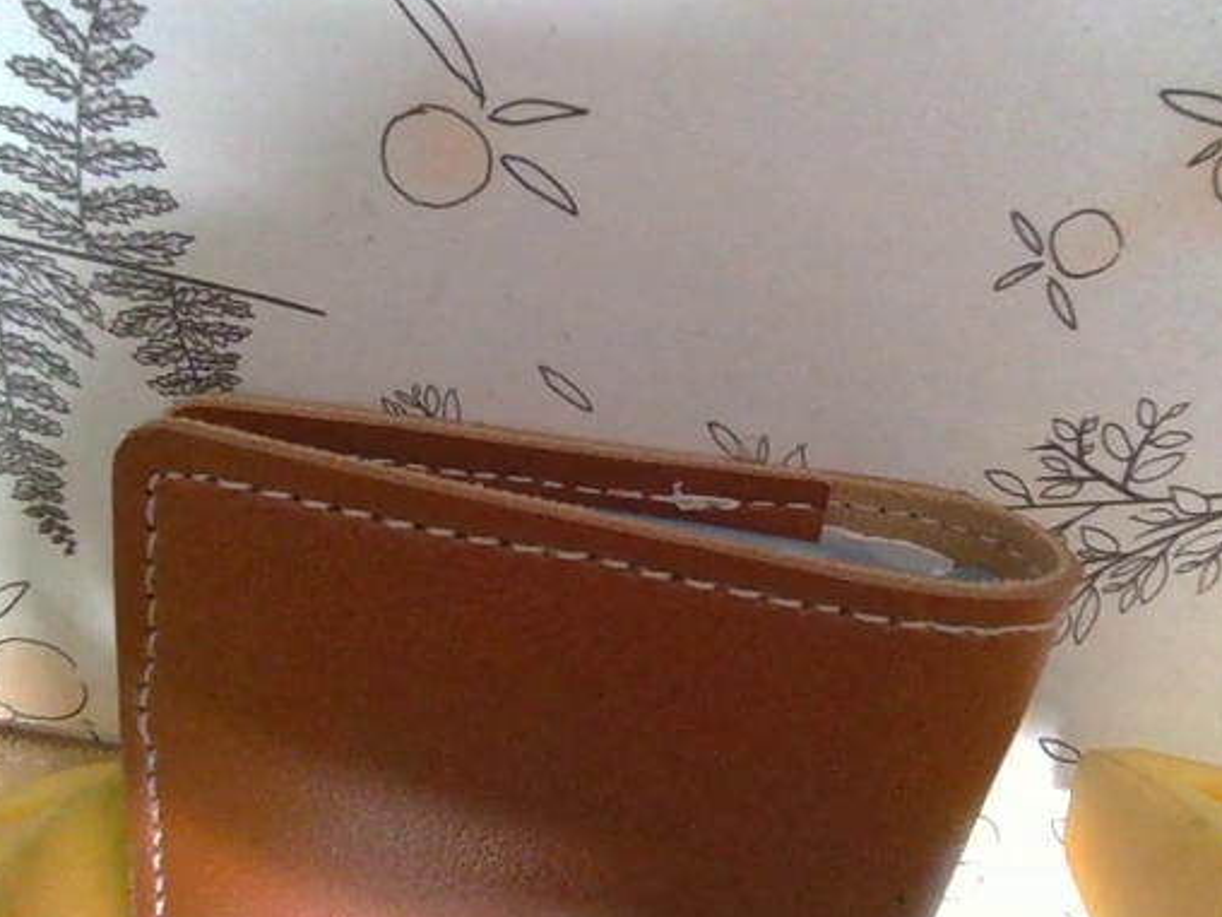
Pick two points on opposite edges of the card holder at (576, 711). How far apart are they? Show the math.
Real size ≈ 7.2 cm
Edges: (121, 708), (1025, 708)
Apparent size = 1025 − 121 = 904 px
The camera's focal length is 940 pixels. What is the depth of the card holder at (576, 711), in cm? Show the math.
Distance from the camera = focal length × real size / apparent size = 940 × 7.2 / 904 = 7.5 cm
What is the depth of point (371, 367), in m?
0.08
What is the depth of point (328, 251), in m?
0.08
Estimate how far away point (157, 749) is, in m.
0.08
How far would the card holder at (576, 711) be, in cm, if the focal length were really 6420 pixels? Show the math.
Distance from the camera = focal length × real size / apparent size = 6420 × 7.2 / 904 = 51.1 cm
